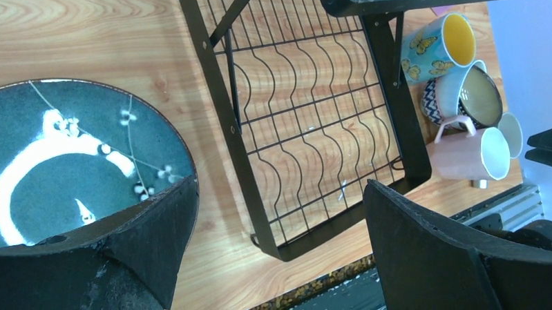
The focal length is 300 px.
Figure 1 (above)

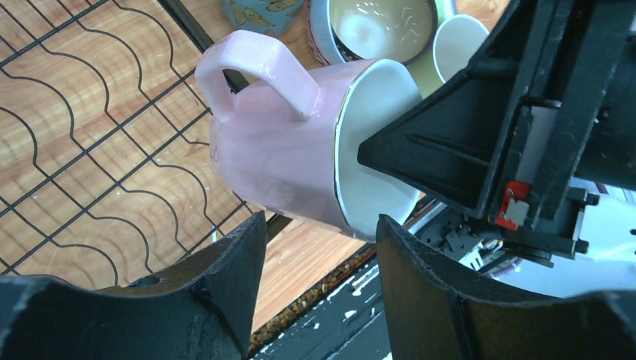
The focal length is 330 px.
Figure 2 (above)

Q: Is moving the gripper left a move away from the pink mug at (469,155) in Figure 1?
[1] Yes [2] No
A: [1] Yes
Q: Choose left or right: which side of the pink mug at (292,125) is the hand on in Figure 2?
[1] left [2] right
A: [2] right
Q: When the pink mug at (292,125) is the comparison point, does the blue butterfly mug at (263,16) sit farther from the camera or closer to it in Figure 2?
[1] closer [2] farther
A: [2] farther
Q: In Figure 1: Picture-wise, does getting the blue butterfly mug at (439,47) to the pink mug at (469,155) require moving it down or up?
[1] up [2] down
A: [2] down
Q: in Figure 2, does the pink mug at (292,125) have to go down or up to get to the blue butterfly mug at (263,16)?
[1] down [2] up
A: [2] up
